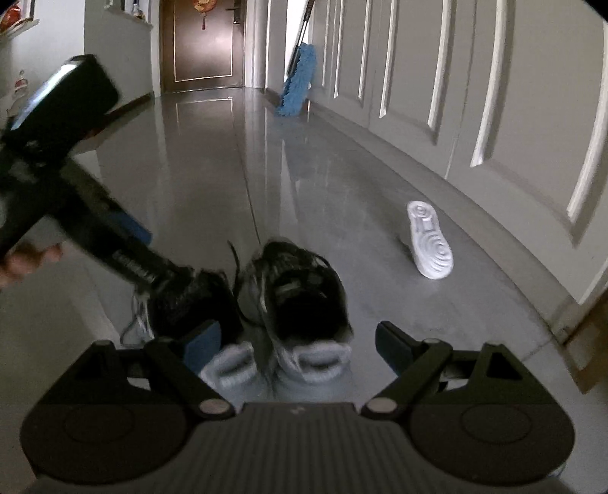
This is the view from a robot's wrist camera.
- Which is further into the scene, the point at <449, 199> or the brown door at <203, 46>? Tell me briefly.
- Looks like the brown door at <203, 46>.
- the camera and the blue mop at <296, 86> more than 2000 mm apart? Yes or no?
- No.
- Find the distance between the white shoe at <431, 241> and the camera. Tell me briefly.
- Close to 423 mm.
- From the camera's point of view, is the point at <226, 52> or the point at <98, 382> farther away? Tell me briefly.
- I'd go with the point at <226, 52>.
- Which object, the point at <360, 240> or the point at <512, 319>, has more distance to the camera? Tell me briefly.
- The point at <360, 240> sits farther back.
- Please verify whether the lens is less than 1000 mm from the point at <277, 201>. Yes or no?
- Yes.
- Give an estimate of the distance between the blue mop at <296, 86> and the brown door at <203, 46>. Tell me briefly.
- Just about 2210 mm.
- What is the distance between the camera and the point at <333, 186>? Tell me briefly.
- 652 mm from the camera.
